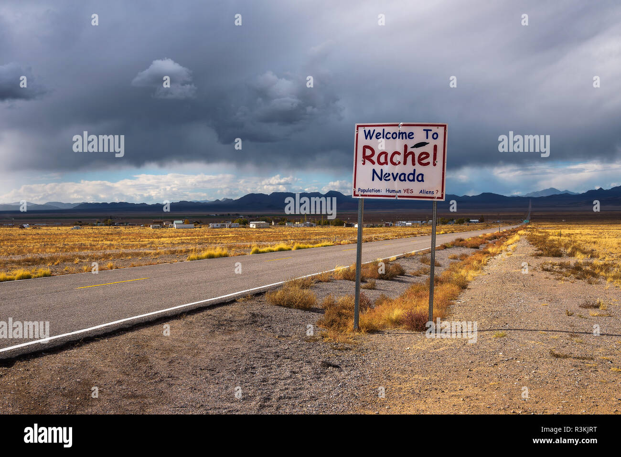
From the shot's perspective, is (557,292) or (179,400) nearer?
(179,400)

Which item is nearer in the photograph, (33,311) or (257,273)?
(33,311)

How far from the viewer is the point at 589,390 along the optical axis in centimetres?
466

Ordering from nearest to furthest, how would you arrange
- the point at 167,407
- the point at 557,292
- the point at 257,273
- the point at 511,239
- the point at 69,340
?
the point at 167,407 < the point at 69,340 < the point at 557,292 < the point at 257,273 < the point at 511,239

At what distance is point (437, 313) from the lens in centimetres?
880

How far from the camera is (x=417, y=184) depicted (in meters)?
7.29

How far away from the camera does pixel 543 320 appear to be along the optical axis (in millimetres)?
8320

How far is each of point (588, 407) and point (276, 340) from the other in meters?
4.67

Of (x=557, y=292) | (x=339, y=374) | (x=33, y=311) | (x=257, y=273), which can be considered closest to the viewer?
(x=339, y=374)

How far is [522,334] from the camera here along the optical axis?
285 inches

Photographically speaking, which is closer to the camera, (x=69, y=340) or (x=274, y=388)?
(x=274, y=388)

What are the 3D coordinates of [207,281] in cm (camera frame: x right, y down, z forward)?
(-345, 177, 1327)

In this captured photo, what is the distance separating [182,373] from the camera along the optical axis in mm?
5508

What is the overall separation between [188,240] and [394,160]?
4335 cm

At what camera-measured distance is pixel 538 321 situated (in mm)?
8273

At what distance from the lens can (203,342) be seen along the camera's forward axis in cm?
695

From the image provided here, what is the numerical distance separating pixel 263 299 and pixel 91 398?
20.2 feet

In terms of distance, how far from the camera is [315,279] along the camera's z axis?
14.2m

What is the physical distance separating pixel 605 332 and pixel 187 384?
295 inches

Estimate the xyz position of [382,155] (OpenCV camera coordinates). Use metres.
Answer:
(1.33, -1.36, 7.39)

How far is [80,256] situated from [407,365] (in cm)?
2504

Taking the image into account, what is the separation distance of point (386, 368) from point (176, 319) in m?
4.66

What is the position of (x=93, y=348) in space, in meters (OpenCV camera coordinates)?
(-3.45, 1.91, 6.35)
